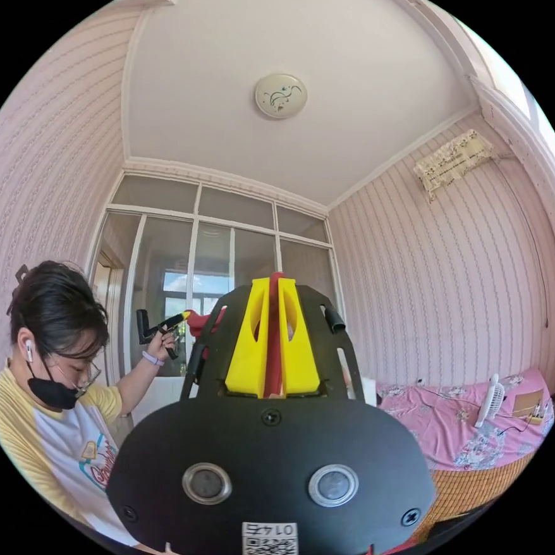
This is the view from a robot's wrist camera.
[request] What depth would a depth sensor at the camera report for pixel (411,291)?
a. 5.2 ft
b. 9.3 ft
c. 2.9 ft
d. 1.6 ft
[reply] a. 5.2 ft
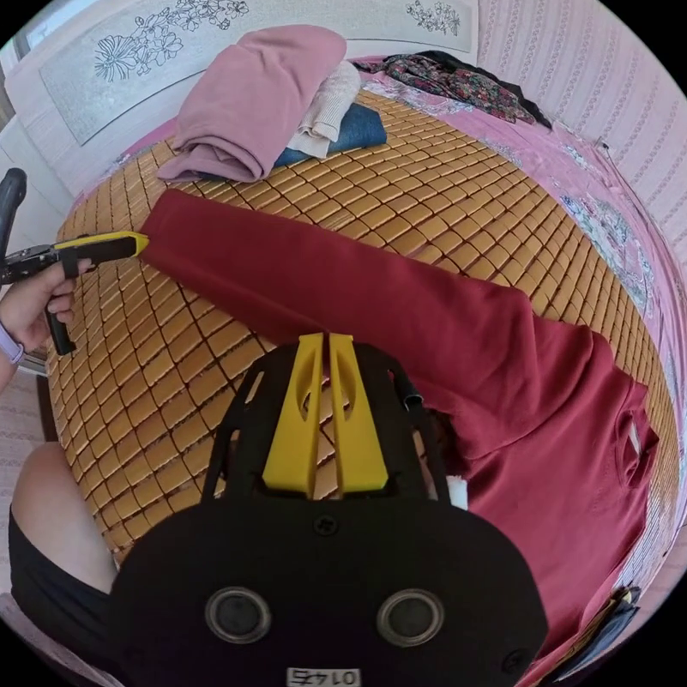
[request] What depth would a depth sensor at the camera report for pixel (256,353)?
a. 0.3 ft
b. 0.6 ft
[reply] b. 0.6 ft
